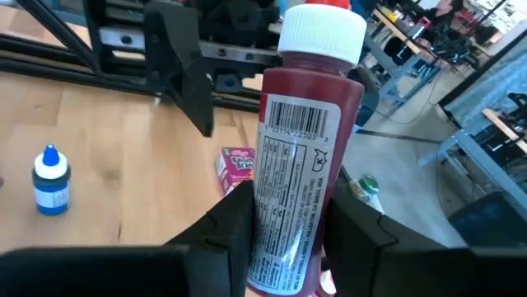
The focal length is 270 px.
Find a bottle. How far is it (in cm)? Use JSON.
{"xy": [310, 99], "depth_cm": 7.8}
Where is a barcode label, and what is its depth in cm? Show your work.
Pixel: (299, 118)
Endpoints: (270, 114), (325, 123)
Size in pixels = sqrt((325 - 270)^2 + (123 - 114)^2) = 56 px
Physical size ≈ 1.7 cm
Depth = focal length * physical size / size in pixels = 270 * 1.7 / 56 = 8.2 cm
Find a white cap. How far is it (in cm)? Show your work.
Pixel: (323, 28)
Endpoints: (283, 25), (363, 38)
Size in pixels = sqrt((363 - 283)^2 + (38 - 25)^2) = 81 px
Physical size ≈ 2.5 cm
Depth = focal length * physical size / size in pixels = 270 * 2.5 / 81 = 8.3 cm
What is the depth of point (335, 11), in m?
0.076
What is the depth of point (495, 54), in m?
3.540
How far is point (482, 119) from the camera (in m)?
2.703
